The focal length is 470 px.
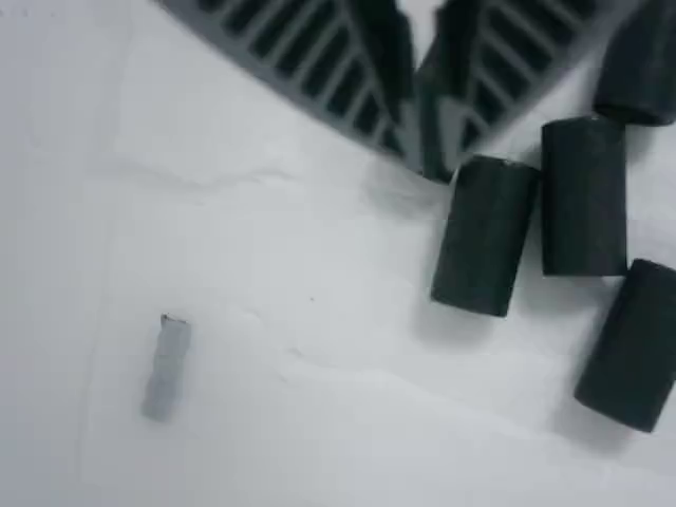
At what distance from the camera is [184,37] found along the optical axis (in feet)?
0.713

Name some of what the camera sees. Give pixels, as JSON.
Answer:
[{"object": "sleeve", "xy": [485, 235]}, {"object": "small grey scrap", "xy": [166, 367]}]

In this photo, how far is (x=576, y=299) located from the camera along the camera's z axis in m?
0.214

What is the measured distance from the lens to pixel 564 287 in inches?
8.42

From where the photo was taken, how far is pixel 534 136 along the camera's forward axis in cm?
20.6

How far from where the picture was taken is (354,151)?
21.6cm
